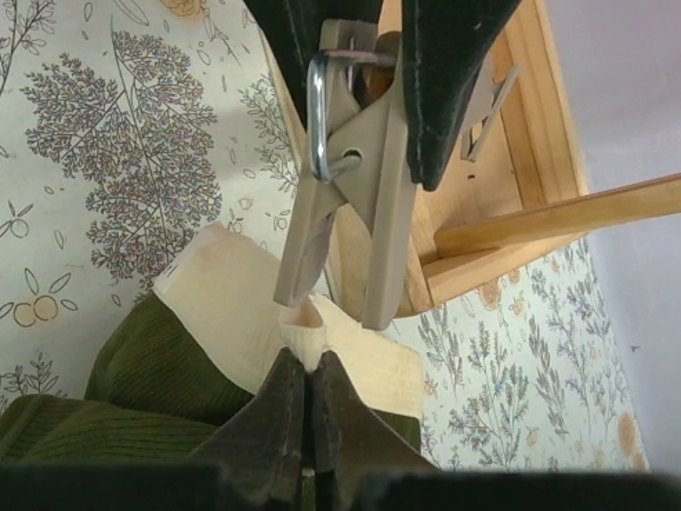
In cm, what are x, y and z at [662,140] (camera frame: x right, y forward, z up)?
(27.7, 53.5, 9.9)

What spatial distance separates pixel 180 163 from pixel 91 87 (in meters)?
0.05

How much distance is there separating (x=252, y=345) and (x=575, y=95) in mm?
484

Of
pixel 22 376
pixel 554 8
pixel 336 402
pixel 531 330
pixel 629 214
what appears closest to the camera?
pixel 336 402

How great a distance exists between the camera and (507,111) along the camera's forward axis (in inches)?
18.63

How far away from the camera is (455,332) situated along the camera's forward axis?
404 mm

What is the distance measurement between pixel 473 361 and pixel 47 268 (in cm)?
28.5

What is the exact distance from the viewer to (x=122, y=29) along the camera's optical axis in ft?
0.87

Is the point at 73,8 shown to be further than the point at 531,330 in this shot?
No

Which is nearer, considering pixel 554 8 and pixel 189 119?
pixel 189 119

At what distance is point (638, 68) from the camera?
52.7 cm

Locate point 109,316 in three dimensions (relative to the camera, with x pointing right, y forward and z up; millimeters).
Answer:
(-95, 240, -25)

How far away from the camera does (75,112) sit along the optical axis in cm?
24.4

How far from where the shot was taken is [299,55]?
10.3 cm

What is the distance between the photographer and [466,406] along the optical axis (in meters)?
0.40

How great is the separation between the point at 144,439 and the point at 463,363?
10.88 inches

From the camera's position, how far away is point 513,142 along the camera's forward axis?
475 mm

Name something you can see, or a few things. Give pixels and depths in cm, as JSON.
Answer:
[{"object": "cream waistband", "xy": [234, 311], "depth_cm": 18.8}]
